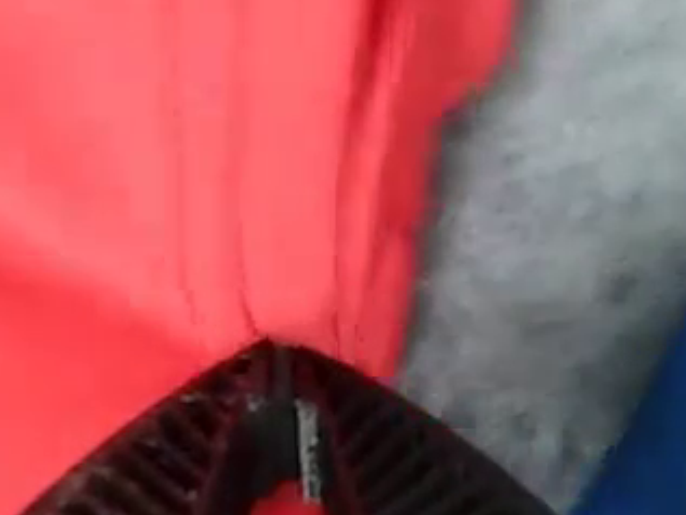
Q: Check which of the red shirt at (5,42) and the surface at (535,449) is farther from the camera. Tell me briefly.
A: Looks like the surface at (535,449).
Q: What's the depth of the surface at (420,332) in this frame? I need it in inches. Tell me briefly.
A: Roughly 5.0 inches.
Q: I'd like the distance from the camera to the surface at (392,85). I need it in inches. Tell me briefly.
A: Depth: 4.2 inches.
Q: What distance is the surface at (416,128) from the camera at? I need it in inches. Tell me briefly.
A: 4.3 inches or so.
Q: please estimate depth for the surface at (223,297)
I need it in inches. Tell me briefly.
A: 4.7 inches.
